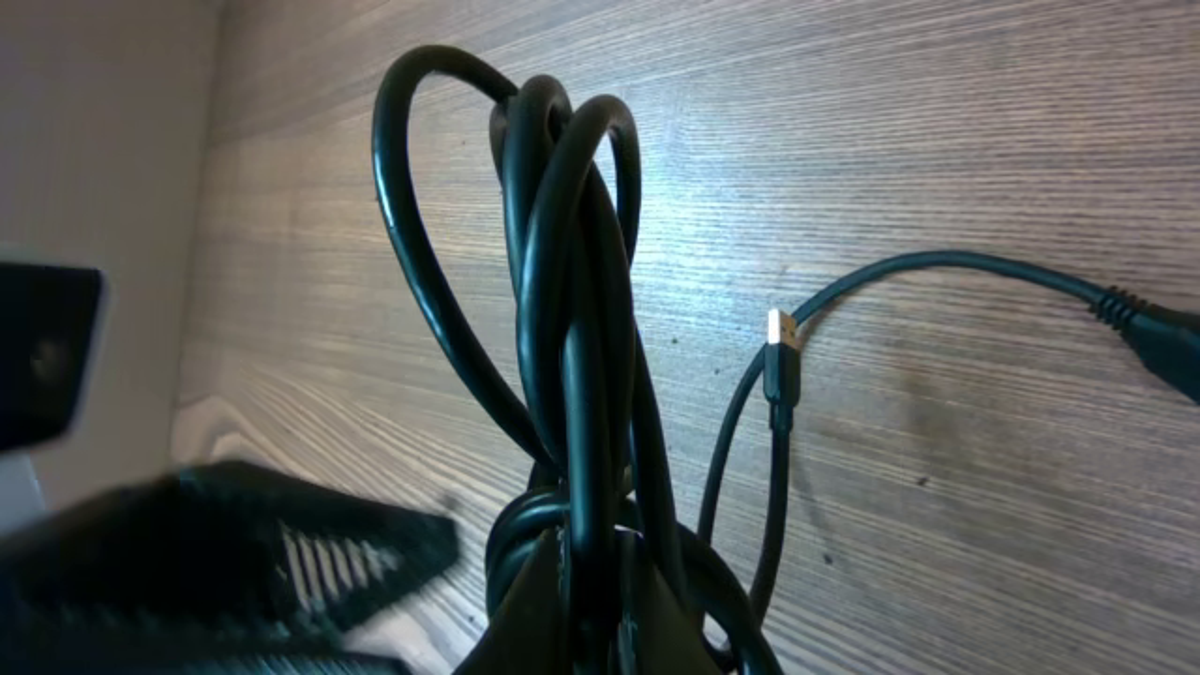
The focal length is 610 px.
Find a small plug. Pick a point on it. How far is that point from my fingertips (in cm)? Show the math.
Where the fingertips would meet: at (592, 559), depth: about 9.5 cm
Small plug: at (780, 368), depth: about 23.6 cm
Ahead = object depth - fingertip depth = 23.6 - 9.5 = 14.1 cm
Right of the fingertips: about 7.3 cm
Down from the fingertips: about -2.2 cm
Total distance = sqrt(ahead^2 + right^2 + down^2) = sqrt(14.1^2 + 7.3^2 + (-2.2)^2) = 16.0 cm
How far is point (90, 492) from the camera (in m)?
0.67
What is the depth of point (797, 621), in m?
0.25
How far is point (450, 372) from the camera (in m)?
0.40
